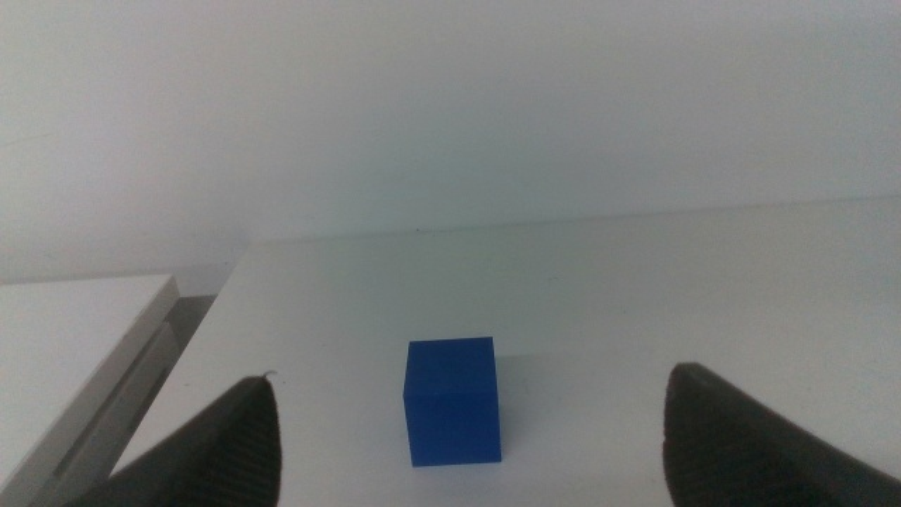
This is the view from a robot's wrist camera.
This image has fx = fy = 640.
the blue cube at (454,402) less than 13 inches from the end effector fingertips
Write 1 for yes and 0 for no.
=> 1
